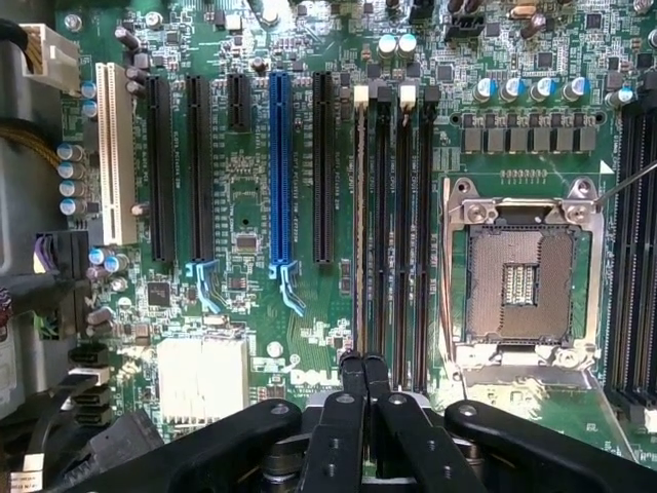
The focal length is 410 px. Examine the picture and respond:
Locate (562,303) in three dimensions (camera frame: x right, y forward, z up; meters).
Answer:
(0.114, 0.195, -0.026)

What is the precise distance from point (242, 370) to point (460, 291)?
0.12 m

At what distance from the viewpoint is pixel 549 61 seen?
0.611 ft

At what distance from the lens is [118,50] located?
0.20 meters

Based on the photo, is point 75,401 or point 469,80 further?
point 75,401

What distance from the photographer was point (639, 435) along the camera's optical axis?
0.652 ft

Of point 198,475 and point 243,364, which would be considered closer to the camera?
point 198,475

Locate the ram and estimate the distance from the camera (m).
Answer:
[360, 226], 0.196 m

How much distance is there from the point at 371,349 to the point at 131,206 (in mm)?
137

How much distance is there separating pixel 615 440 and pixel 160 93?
0.28 metres

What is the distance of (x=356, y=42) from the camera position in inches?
7.59

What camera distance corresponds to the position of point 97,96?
0.643 ft

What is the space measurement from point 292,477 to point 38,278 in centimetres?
12.4

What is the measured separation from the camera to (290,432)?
9.8 cm

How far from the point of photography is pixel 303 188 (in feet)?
0.66

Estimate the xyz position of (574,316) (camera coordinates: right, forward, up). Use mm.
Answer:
(121, 196, -32)

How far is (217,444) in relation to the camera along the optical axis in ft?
0.28
